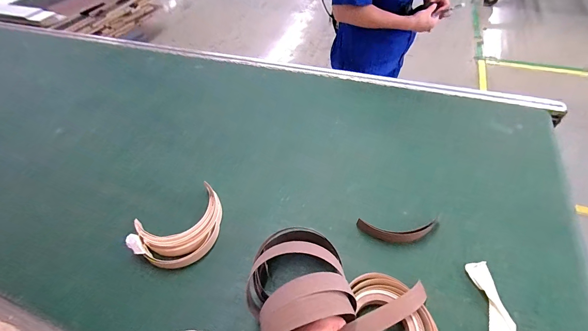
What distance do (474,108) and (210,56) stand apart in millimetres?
830

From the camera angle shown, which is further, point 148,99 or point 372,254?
point 148,99

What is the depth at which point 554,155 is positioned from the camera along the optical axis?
62.0 cm

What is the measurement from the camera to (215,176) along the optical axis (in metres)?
0.656

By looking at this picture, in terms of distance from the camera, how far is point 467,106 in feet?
2.342

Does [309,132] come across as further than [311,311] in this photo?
Yes

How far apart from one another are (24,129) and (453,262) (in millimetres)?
1169

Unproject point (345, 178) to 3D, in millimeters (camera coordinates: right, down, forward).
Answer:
(113, 28, 632)

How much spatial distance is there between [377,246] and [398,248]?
36mm

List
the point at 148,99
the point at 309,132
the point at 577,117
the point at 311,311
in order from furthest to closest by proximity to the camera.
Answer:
the point at 577,117, the point at 148,99, the point at 309,132, the point at 311,311

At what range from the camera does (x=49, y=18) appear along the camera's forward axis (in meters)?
2.130

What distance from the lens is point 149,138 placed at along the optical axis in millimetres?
766

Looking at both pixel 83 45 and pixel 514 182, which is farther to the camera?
pixel 83 45

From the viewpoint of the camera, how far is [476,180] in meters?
0.597

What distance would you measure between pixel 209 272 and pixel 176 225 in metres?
0.139

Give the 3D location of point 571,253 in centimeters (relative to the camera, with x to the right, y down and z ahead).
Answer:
(46.1, 14.6, 48.0)

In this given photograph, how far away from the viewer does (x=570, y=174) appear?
205.2 cm

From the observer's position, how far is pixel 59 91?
3.372ft

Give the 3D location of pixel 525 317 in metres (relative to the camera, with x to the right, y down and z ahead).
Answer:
(0.337, 0.221, 0.420)

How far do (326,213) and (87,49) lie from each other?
3.364 feet

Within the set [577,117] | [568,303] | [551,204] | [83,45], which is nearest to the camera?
[568,303]

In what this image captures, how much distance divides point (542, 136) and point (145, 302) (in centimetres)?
87.9

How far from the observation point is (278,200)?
1.999 ft
